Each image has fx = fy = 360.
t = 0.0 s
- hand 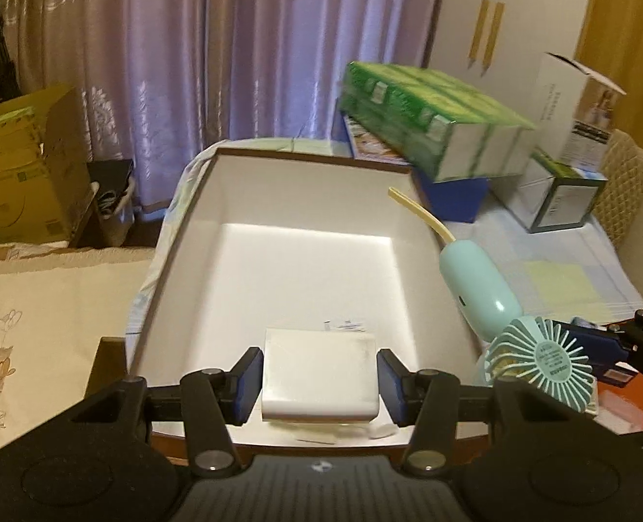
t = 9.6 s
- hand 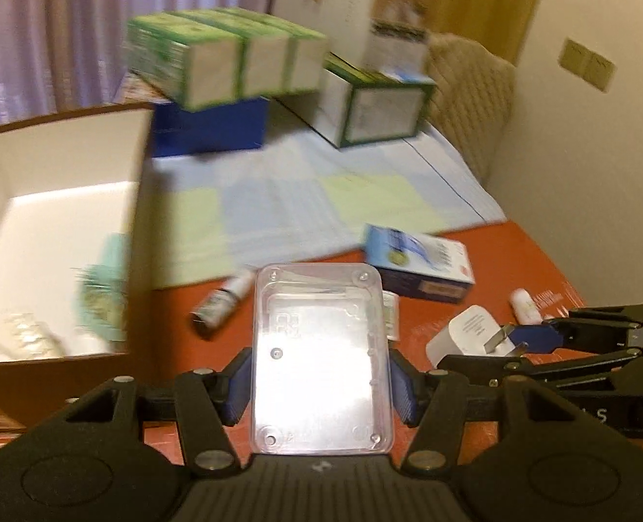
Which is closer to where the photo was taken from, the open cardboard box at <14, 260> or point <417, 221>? open cardboard box at <14, 260>
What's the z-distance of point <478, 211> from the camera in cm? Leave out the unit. 53.5
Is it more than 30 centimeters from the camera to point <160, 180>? yes
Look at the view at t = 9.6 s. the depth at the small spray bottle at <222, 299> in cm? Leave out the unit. 32.4
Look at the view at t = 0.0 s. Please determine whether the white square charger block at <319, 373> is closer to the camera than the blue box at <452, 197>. yes
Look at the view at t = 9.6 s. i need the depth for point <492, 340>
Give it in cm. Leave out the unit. 21.0
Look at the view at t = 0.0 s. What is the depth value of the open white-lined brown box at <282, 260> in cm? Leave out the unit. 45.9
